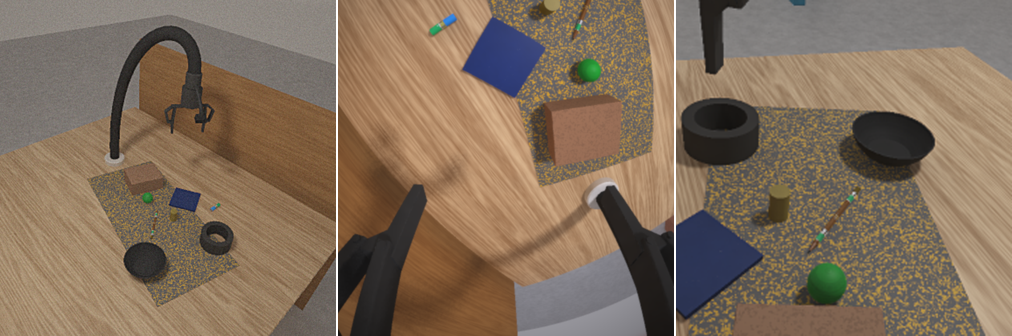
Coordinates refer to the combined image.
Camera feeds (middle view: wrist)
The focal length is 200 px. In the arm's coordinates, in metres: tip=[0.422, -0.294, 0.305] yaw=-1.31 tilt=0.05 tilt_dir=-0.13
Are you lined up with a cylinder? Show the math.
Cylinder: at (549, 5)
Where the gripper would land: (504, 94)
Offset right in the image: about 0.063 m
Offset up in the image: about 0.158 m
Image right, in the arm's axes = (cos(yaw), sin(yaw)) = (cos(-1.31), sin(-1.31)) = (0.258, -0.966)
Image up, in the arm's axes = (-sin(yaw), cos(yaw)) = (0.966, 0.258)
Move = offset right * image right + offset up * image up = 0.063 * (0.258, -0.966) + 0.158 * (0.966, 0.258) = (0.169, -0.020) m
New position = tip + move = (0.422, -0.294) + (0.169, -0.020) = (0.591, -0.314) m
Distance to move = sqrt(0.169^2 + (-0.020)^2) = 0.170 m
Lined up (within 0.02 m)? 0.170 >= 0.02, so no
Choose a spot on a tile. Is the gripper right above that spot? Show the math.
Tile: at (503, 57)
Where the gripper would land: (504, 94)
Offset right in the image: about -0.004 m
Offset up in the image: about 0.067 m
Image right, in the arm's axes = (cos(yaw), sin(yaw)) = (cos(-1.31), sin(-1.31)) = (0.258, -0.966)
Image up, in the arm's axes = (-sin(yaw), cos(yaw)) = (0.966, 0.258)
Move = offset right * image right + offset up * image up = -0.004 * (0.258, -0.966) + 0.067 * (0.966, 0.258) = (0.064, 0.021) m
New position = tip + move = (0.422, -0.294) + (0.064, 0.021) = (0.486, -0.273) m
Distance to move = sqrt(0.064^2 + 0.021^2) = 0.067 m
Lined up (within 0.02 m)? 0.067 >= 0.02, so no
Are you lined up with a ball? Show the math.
Ball: at (589, 70)
Where the gripper would land: (504, 94)
Offset right in the image: about 0.139 m
Offset up in the image: about 0.058 m
Image right, in the arm's axes = (cos(yaw), sin(yaw)) = (cos(-1.31), sin(-1.31)) = (0.258, -0.966)
Image up, in the arm's axes = (-sin(yaw), cos(yaw)) = (0.966, 0.258)
Move = offset right * image right + offset up * image up = 0.139 * (0.258, -0.966) + 0.058 * (0.966, 0.258) = (0.092, -0.119) m
New position = tip + move = (0.422, -0.294) + (0.092, -0.119) = (0.514, -0.413) m
Distance to move = sqrt(0.092^2 + (-0.119)^2) = 0.150 m
Lined up (within 0.02 m)? 0.150 >= 0.02, so no
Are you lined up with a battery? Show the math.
Battery: at (443, 24)
Where the gripper would land: (504, 94)
Offset right in the image: about -0.107 m
Offset up in the image: about 0.127 m
Image right, in the arm's axes = (cos(yaw), sin(yaw)) = (cos(-1.31), sin(-1.31)) = (0.258, -0.966)
Image up, in the arm's axes = (-sin(yaw), cos(yaw)) = (0.966, 0.258)
Move = offset right * image right + offset up * image up = -0.107 * (0.258, -0.966) + 0.127 * (0.966, 0.258) = (0.095, 0.136) m
New position = tip + move = (0.422, -0.294) + (0.095, 0.136) = (0.517, -0.158) m
Distance to move = sqrt(0.095^2 + 0.136^2) = 0.166 m
Lined up (within 0.02 m)? 0.166 >= 0.02, so no
